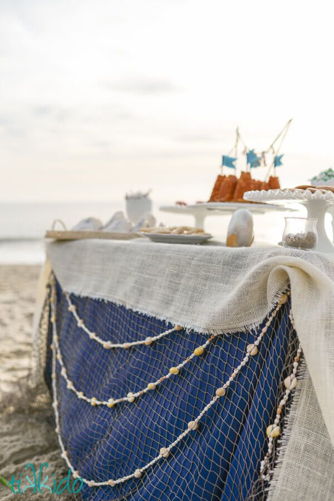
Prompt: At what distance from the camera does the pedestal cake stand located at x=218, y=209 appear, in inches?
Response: 58.3 inches

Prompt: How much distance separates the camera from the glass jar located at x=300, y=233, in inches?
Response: 39.2 inches

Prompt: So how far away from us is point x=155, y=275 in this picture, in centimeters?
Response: 114.5 centimeters

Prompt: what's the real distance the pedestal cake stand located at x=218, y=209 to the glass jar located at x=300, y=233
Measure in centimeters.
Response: 50.0 centimeters

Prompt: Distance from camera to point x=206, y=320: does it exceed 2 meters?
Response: no

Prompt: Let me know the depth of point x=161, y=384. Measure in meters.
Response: 1.084 meters

